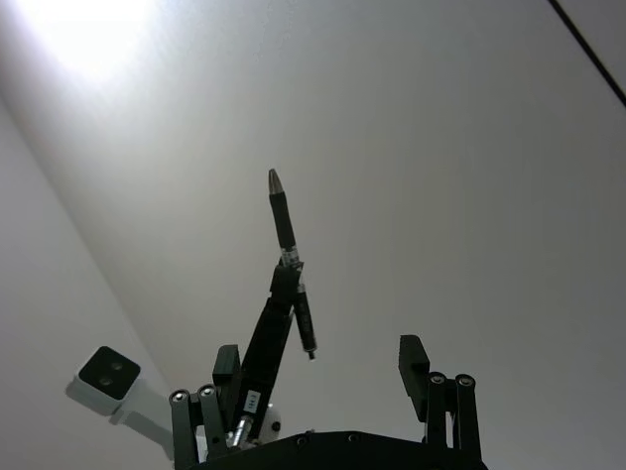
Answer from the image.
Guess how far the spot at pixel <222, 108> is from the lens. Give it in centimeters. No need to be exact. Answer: Approximately 54cm.
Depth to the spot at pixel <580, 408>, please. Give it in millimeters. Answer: The camera is 380mm from the spot at pixel <580, 408>.
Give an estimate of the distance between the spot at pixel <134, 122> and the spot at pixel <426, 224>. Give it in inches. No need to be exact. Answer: It's about 21in.
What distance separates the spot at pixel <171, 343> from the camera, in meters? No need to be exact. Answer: Roughly 0.83m.
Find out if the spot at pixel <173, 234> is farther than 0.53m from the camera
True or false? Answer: true
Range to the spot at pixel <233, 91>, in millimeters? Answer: 522mm from the camera.
